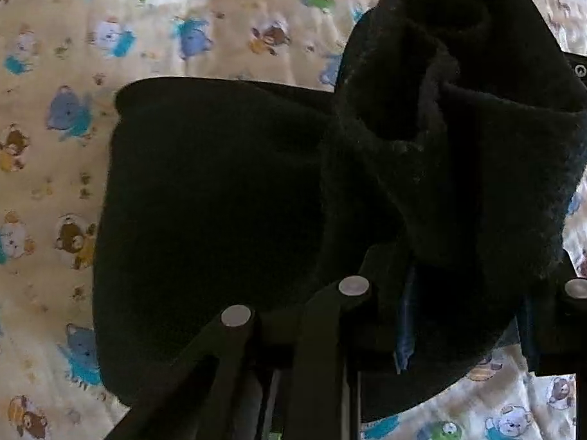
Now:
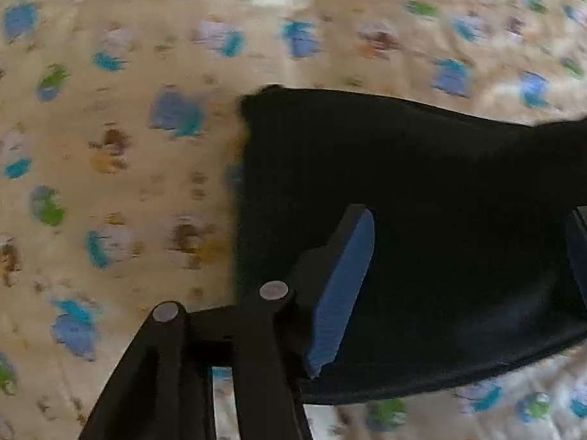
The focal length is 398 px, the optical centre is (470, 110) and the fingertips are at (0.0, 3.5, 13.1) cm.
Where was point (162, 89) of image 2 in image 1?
[58, 90]
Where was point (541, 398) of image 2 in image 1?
[447, 428]
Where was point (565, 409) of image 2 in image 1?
[480, 439]
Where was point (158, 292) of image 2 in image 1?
[47, 289]
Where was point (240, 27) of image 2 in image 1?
[134, 26]
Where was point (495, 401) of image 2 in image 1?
[391, 430]
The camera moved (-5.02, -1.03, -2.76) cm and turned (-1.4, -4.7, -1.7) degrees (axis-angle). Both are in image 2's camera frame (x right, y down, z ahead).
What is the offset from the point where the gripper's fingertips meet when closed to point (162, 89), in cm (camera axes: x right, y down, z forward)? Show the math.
In image 1: (58, 90)
Lens distortion: too large to triangulate
Depth by eye ≈ 18.5 cm
Right of the camera ≈ -18.3 cm
Down from the camera ≈ -1.2 cm
From the fingertips = (right, down, depth) − fingertips = (-18.3, -1.2, 18.5) − (0.0, 3.5, 13.1) = (-18.3, -4.7, 5.4) cm
Is that point where the fingertips would close? no
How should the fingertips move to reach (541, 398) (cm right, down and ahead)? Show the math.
In image 1: (447, 428)
Lens distortion: too large to triangulate
Depth by eye ≈ 20.5 cm
Right of the camera ≈ 4.6 cm
Down from the camera ≈ 18.7 cm
From the fingertips = (right, down, depth) − fingertips = (4.6, 18.7, 20.5) − (0.0, 3.5, 13.1) = (4.6, 15.2, 7.4) cm
Is that point where the fingertips would close? no
